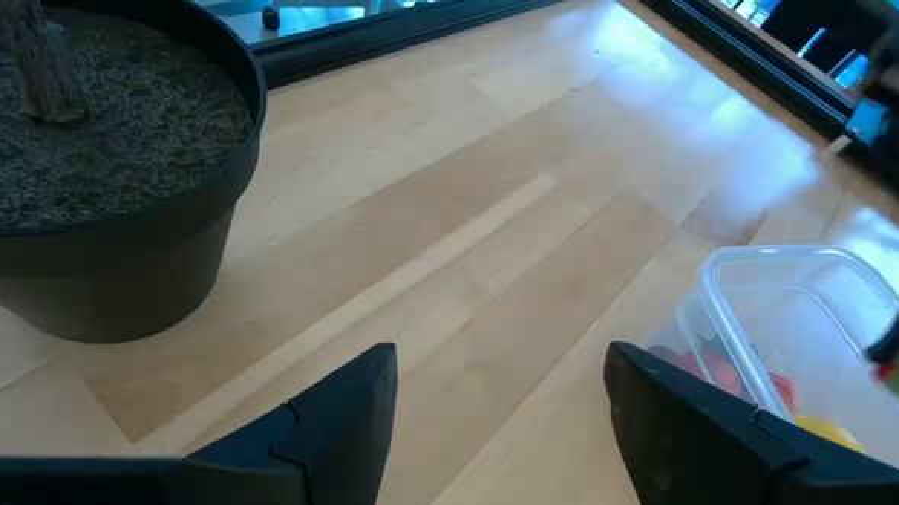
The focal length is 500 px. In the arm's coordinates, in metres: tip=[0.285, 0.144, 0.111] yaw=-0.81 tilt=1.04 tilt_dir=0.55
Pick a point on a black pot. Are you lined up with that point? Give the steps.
Black pot: at (104, 280)
Going straight down, the gripper lands at: (366, 502)
Offset right in the picture: about -0.101 m
Offset up in the picture: about 0.041 m
Picture right, in the arm's axes = (cos(yaw), sin(yaw)) = (cos(-0.81), sin(-0.81)) = (0.689, -0.724)
Picture up, in the arm's axes = (-sin(yaw), cos(yaw)) = (0.724, 0.689)
Move = offset right * picture right + offset up * picture up = -0.101 * (0.689, -0.724) + 0.041 * (0.724, 0.689) = (-0.040, 0.101) m
Goal = tip + move = (0.285, 0.144) + (-0.040, 0.101) = (0.245, 0.245) m
Distance to move = sqrt((-0.040)^2 + 0.101^2) = 0.109 m
Lined up (within 0.02 m)? 0.109 >= 0.02, so no
